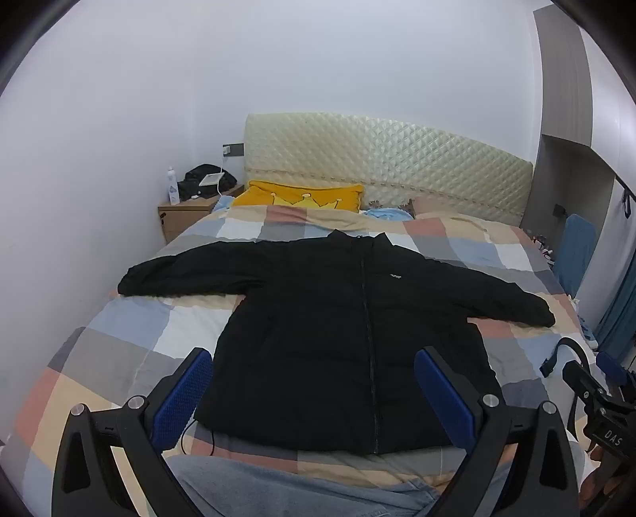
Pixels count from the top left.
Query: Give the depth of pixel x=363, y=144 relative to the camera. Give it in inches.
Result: about 44.4 inches
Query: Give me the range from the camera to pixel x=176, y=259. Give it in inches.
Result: about 25.9 inches
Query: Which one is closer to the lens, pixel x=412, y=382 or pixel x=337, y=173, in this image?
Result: pixel x=412, y=382
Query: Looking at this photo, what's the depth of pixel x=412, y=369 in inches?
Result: about 15.9 inches
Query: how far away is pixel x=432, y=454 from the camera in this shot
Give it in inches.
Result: about 11.6 inches
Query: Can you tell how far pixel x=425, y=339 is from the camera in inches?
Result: about 18.5 inches
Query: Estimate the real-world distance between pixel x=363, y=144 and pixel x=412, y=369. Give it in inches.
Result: about 44.6 inches
